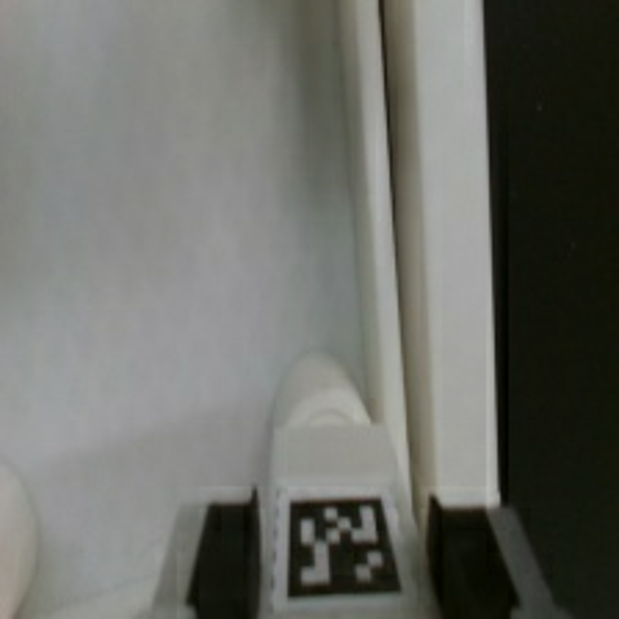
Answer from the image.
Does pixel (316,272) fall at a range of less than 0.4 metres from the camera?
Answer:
Yep.
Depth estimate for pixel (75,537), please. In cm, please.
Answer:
It's roughly 15.5 centimetres from the lens.
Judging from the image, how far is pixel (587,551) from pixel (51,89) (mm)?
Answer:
Roughly 224 millimetres.
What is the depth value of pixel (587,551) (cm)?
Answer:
Pixel (587,551) sits about 18.2 centimetres away.
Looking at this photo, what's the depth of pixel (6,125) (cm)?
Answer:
The camera is 14.0 centimetres from pixel (6,125).
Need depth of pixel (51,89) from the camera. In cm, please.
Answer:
Depth: 14.0 centimetres.
